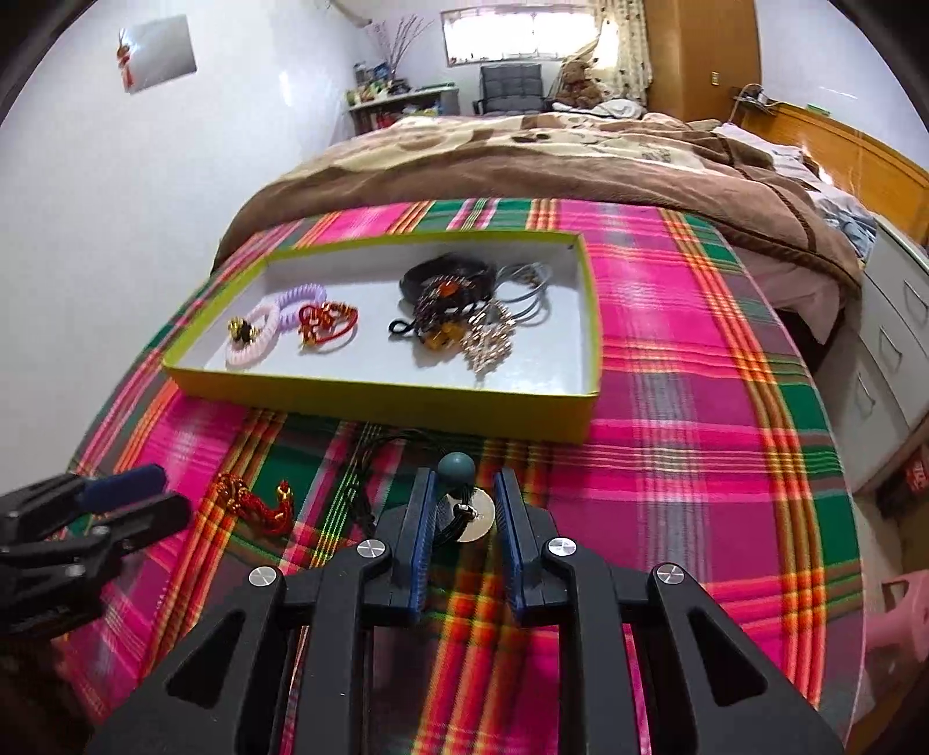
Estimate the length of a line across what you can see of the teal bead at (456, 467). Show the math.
Physical size ≈ 1.3 cm
Edges: (456, 452), (456, 488)
Size in pixels = 488 - 452 = 36 px
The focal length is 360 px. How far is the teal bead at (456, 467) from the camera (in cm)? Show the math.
Distance from the camera = focal length · physical size / size in pixels = 360 · 1.3 / 36 = 13.0 cm
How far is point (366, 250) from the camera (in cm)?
26.7
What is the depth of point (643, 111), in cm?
170.5
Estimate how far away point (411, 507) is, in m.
0.097
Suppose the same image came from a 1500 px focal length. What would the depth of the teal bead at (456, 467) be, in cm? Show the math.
Distance from the camera = focal length · physical size / size in pixels = 1500 · 1.3 / 36 = 54.2 cm
